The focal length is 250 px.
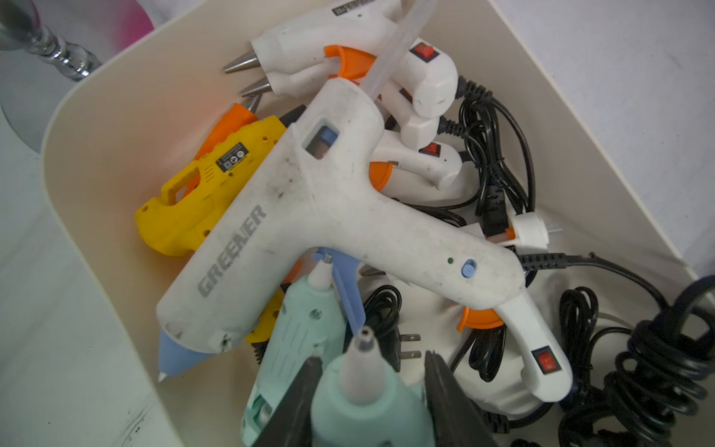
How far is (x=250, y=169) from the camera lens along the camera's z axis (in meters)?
0.148

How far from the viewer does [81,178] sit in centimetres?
13.5

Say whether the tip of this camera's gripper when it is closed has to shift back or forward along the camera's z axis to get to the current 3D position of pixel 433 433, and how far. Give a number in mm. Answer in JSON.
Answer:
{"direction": "back", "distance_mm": 24}

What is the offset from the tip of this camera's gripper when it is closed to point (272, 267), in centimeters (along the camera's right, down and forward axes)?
(-4.2, -3.2, 1.7)

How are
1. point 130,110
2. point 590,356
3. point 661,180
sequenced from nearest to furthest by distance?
point 130,110
point 590,356
point 661,180

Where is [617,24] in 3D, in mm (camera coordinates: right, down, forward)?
(207, -154, 206)

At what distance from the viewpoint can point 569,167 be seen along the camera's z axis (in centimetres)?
14.6

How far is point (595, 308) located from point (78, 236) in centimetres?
31.6

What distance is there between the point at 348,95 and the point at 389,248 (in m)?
0.068

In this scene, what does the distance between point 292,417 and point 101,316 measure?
0.795 feet

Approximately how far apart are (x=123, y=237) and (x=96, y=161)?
0.136 ft

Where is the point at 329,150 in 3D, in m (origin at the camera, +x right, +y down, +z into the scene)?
(-0.017, -0.030, 0.109)

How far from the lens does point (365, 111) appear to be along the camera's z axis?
0.372ft

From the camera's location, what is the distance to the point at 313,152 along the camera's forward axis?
109 mm

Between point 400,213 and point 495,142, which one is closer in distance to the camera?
point 400,213

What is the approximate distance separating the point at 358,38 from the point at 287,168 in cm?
9.1

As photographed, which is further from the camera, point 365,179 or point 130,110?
point 130,110

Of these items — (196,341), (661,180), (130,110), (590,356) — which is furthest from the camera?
(661,180)

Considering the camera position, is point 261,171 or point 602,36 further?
point 602,36

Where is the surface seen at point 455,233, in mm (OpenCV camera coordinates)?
(44, 4, 124)

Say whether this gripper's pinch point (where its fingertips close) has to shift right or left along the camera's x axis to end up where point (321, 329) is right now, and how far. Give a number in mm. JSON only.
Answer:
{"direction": "left", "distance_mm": 20}

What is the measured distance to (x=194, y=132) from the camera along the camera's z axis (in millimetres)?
171

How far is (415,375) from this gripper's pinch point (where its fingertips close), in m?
0.118

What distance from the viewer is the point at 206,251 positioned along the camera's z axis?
109mm

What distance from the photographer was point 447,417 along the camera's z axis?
0.214ft

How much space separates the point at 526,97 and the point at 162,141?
0.740 feet

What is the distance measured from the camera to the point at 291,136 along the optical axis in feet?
0.365
